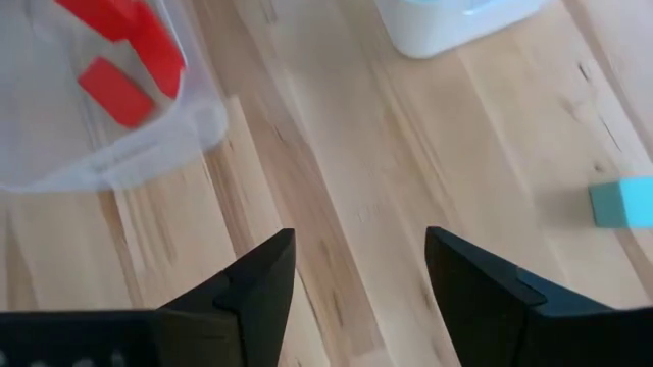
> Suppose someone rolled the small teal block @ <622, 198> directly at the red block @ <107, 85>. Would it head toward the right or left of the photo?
left
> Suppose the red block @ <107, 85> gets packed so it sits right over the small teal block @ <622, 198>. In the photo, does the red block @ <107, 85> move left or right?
right
